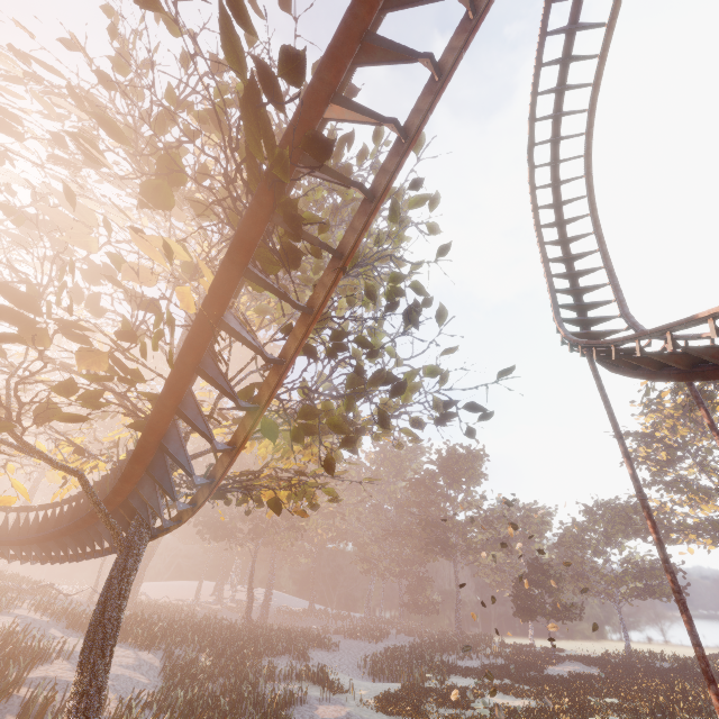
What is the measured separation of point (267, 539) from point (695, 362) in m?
54.8

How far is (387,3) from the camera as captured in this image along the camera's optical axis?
5.28m

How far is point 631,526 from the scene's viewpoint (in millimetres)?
52562

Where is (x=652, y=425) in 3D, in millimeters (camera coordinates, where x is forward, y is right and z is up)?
(52219, 42509, -9546)

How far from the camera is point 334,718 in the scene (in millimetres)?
18781

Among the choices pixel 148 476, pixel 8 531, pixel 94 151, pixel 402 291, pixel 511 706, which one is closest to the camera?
pixel 94 151

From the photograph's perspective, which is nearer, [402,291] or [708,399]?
[402,291]

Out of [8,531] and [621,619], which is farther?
[621,619]

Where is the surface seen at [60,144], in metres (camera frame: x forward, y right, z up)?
(6.08, -5.07, 3.64)

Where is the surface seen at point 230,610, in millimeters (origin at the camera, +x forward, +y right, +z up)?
(60531, -21659, -42277)

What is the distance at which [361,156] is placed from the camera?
1198 centimetres

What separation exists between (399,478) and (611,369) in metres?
68.0

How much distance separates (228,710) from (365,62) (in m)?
24.8

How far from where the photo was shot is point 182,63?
22.8 ft

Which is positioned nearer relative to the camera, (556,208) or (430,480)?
(556,208)

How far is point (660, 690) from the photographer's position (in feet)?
82.0

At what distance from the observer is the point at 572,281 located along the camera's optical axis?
1491cm

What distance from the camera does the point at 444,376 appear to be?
9398mm

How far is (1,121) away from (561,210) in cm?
1795

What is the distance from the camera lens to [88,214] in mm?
5234

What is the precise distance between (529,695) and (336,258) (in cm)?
3166

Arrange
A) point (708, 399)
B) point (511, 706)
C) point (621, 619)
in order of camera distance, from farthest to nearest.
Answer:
1. point (621, 619)
2. point (708, 399)
3. point (511, 706)

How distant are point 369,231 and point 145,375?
3819 cm
